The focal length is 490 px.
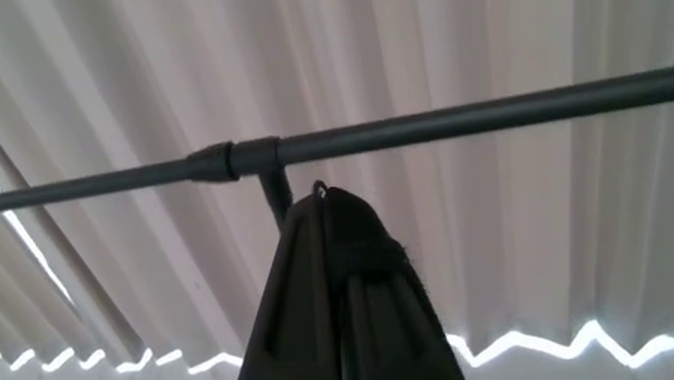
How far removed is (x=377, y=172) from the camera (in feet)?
3.578

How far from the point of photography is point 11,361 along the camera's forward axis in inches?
69.51

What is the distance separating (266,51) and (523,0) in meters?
0.458

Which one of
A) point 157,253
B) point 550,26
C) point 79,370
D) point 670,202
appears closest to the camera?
point 550,26

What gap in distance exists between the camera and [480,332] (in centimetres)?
139.2

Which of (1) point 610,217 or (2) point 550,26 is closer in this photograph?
(2) point 550,26

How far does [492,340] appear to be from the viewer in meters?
1.421

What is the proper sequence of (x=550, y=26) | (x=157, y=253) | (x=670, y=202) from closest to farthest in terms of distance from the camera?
1. (x=550, y=26)
2. (x=670, y=202)
3. (x=157, y=253)

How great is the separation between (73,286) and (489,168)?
1.280 m

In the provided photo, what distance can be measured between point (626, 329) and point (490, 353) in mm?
342

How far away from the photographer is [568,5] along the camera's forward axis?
2.747ft

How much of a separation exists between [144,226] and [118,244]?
125 mm

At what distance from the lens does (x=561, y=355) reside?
1.379 m

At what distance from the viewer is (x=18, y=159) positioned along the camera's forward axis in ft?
3.807

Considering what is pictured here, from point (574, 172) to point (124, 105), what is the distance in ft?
3.135

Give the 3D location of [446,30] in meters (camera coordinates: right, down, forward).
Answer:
(0.183, -0.273, 0.885)

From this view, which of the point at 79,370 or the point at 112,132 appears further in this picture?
the point at 79,370

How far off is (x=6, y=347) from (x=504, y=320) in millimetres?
1818

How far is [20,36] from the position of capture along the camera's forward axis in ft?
3.147

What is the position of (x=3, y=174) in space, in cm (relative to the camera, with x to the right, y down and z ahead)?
(-89.0, -4.4, 119.7)

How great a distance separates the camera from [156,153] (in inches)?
43.64

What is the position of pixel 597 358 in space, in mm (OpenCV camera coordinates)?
(696, 457, 1359)
